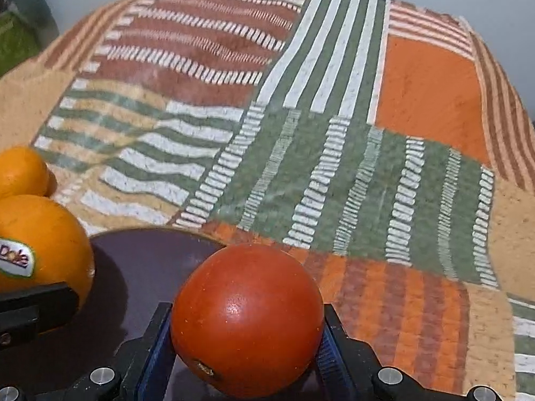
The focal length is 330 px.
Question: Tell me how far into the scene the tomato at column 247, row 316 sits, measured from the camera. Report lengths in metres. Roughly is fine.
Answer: 0.09 m

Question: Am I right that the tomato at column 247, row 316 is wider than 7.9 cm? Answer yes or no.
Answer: no

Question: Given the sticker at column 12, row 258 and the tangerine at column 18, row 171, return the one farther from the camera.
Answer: the tangerine

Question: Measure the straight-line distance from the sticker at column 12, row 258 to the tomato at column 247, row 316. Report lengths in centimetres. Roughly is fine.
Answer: 9 cm

